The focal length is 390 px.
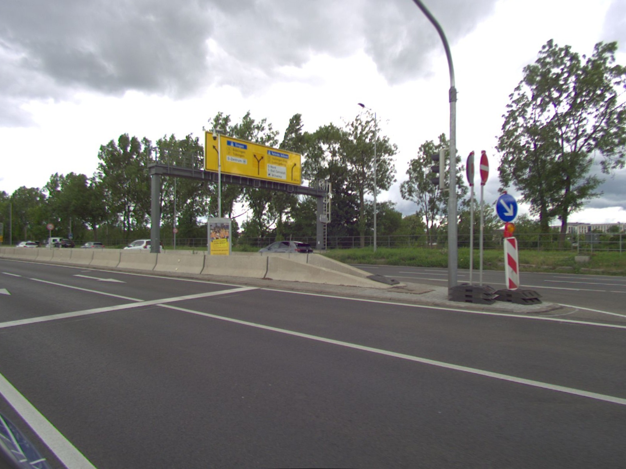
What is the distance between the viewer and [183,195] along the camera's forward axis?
56.5 m

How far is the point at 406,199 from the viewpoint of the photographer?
117ft

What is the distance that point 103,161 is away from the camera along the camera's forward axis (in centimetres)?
6535

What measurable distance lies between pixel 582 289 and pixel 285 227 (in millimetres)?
35676

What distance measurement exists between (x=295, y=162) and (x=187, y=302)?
2217 centimetres

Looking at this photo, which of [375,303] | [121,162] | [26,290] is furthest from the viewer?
[121,162]

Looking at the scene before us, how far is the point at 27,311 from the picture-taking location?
32.6 feet

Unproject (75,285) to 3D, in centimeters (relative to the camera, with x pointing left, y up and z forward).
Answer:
(962, -203, 1589)

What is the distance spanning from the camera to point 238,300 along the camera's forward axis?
34.3 feet

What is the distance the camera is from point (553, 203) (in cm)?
2782

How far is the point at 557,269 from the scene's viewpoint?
68.7 feet

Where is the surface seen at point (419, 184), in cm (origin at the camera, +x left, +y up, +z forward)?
(-1049, 475, 3828)

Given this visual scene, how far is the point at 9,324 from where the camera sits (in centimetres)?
831

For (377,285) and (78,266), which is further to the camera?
(78,266)

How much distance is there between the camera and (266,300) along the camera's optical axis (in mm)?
10483

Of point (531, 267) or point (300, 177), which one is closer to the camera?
point (531, 267)

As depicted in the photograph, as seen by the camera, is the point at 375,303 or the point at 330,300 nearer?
the point at 375,303

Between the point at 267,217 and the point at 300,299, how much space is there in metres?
40.5

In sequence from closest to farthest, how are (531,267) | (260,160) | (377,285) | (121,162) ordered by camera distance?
(377,285) < (531,267) < (260,160) < (121,162)

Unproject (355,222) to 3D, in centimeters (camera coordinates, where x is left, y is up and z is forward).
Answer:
(-481, 136, 4378)

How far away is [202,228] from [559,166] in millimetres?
51145

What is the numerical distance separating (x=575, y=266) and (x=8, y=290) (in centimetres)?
2642

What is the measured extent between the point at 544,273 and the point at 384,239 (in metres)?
22.0
